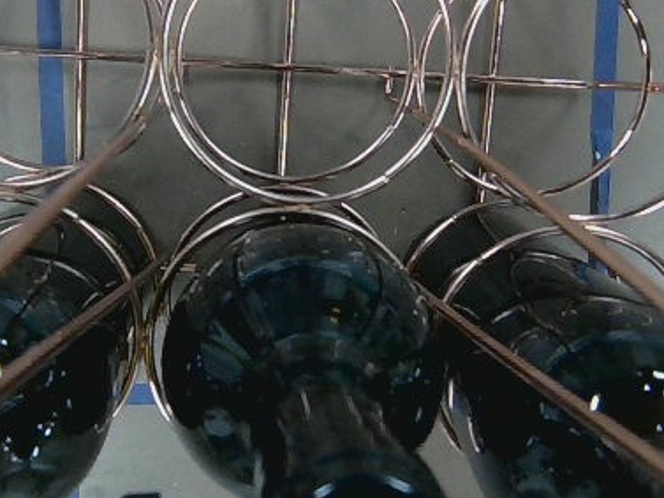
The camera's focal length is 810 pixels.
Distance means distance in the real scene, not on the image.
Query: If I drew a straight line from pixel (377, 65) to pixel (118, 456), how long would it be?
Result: 8.3 inches
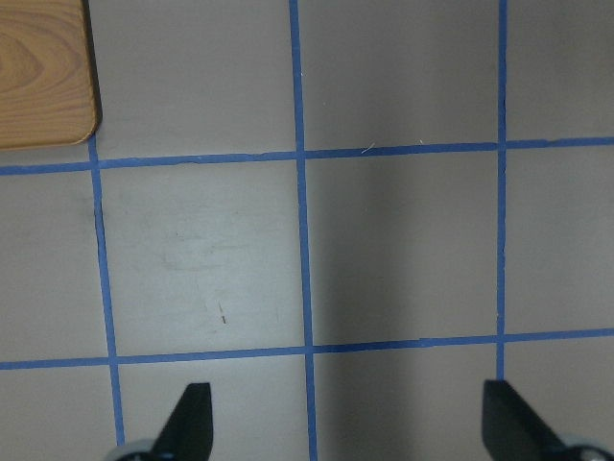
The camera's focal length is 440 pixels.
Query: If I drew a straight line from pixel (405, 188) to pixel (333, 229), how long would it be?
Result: 3.9 inches
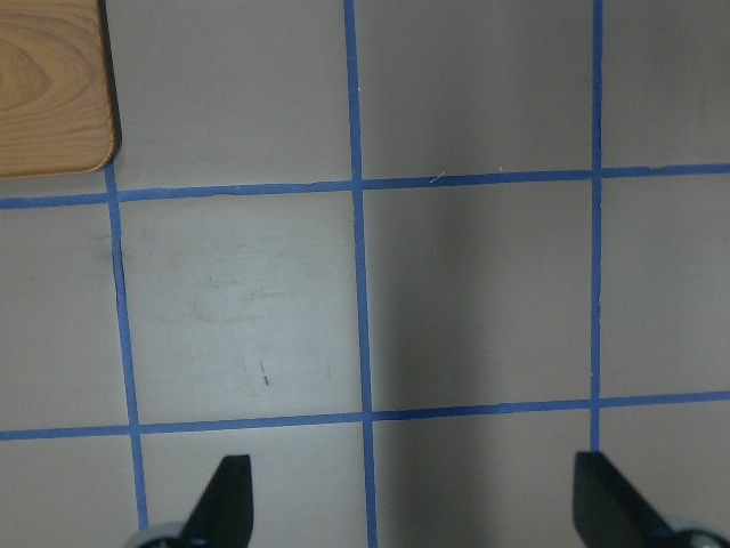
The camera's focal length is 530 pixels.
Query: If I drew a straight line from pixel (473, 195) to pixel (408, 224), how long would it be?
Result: 2.8 inches
